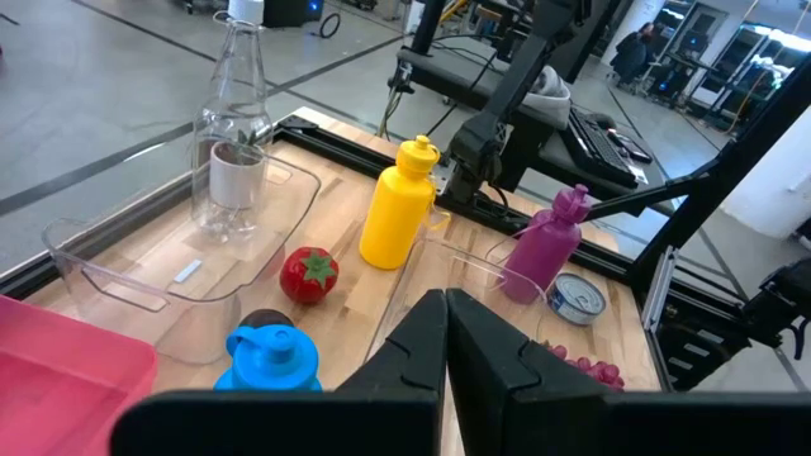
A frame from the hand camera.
Which is closer to the gripper's jaws: the cap @ (418, 152), or the blue bottle @ (271, 350)?
Nearer: the blue bottle
